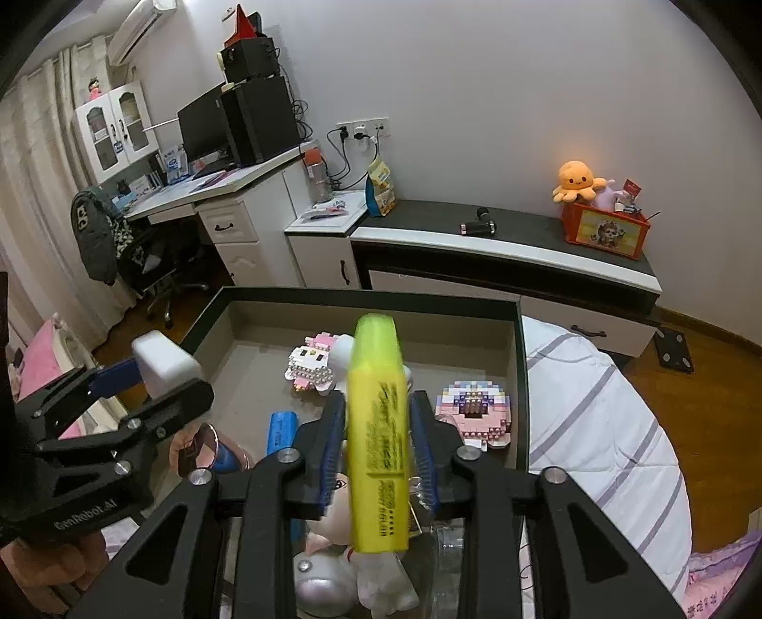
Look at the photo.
**how wide would u say the yellow highlighter is
Round it. Tell me briefly.**
The yellow highlighter: about 2 centimeters.

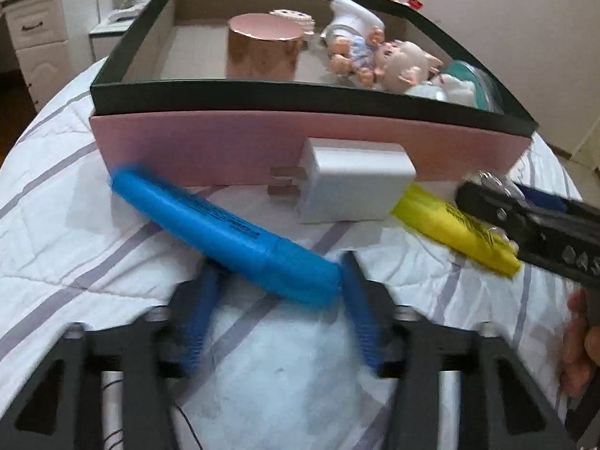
**how wide would u say the blue highlighter at <275, 263> is
Round it. Tell me briefly.**
The blue highlighter at <275, 263>: about 2 centimeters.

